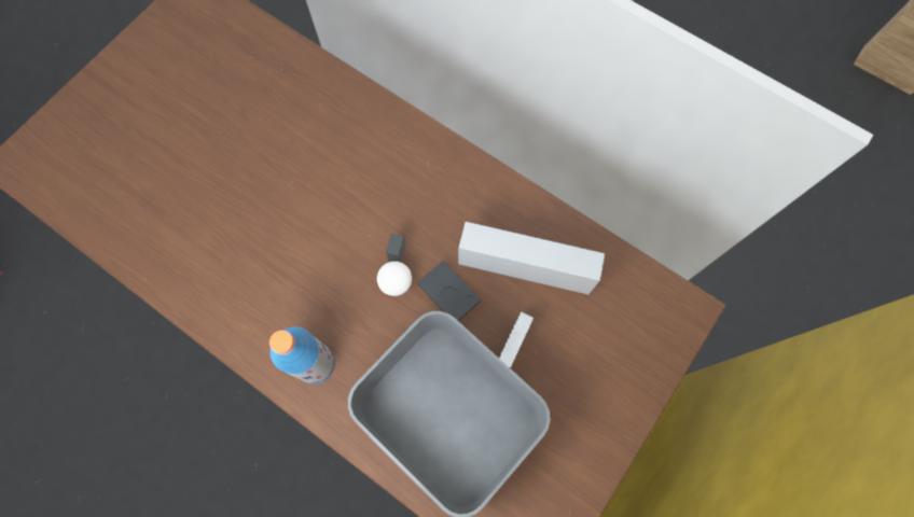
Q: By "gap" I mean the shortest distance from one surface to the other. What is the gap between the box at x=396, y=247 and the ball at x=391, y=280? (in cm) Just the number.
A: 0.7
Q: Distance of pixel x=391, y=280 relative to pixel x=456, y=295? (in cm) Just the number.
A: 11.7
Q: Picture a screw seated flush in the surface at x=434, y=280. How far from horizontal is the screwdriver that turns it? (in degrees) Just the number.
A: 90
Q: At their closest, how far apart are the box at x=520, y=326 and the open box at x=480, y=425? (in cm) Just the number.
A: 0.6
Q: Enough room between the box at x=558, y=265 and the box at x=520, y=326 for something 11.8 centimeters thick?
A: no
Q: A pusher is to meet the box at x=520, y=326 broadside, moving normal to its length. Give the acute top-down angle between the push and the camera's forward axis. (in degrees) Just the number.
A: 64
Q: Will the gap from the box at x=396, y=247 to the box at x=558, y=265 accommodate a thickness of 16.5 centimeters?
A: no
